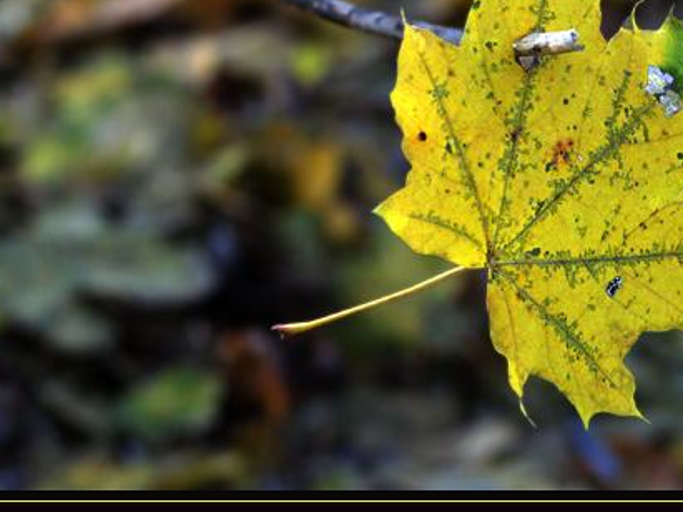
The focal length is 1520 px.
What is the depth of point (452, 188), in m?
0.384
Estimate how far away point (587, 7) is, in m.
0.367
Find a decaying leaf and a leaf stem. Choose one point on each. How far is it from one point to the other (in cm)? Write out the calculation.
Decaying leaf: at (567, 172), depth ≈ 38.8 cm
Leaf stem: at (366, 305), depth ≈ 35.7 cm
Offset in the image plane ≈ 6.1 cm
Depth offset = 38.8 − 35.7 = 3.1 cm
Straight-line distance = √(offset in the image plane² + depth offset²) = √(6.1² + 3.1²) = 6.8 cm
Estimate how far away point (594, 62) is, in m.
0.378
